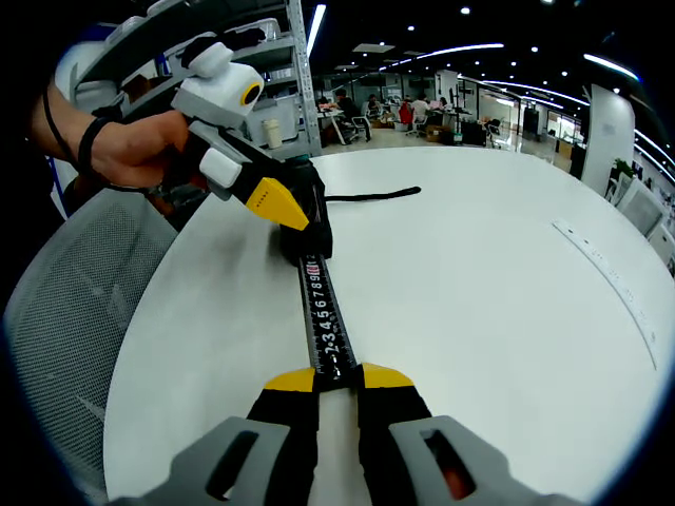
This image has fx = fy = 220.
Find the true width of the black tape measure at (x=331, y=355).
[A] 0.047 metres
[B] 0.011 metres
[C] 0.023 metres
[C] 0.023 metres
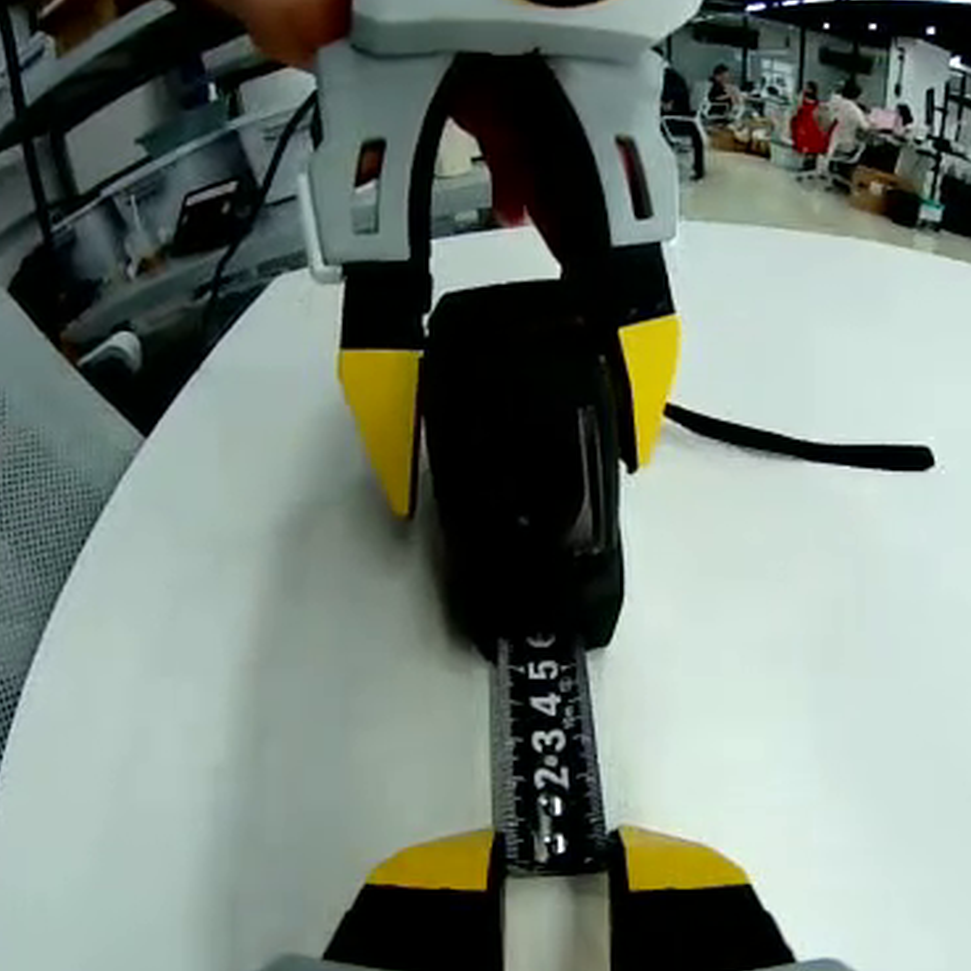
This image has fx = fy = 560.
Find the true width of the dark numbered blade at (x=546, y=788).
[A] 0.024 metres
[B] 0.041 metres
[A] 0.024 metres
